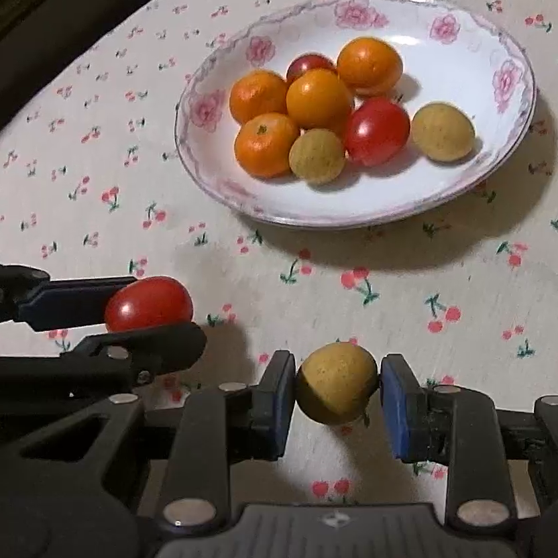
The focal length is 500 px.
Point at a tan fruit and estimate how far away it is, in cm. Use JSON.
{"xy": [337, 382], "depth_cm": 13.3}
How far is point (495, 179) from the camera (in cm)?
23.6
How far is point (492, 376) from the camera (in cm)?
18.5
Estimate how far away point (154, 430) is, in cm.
8.4
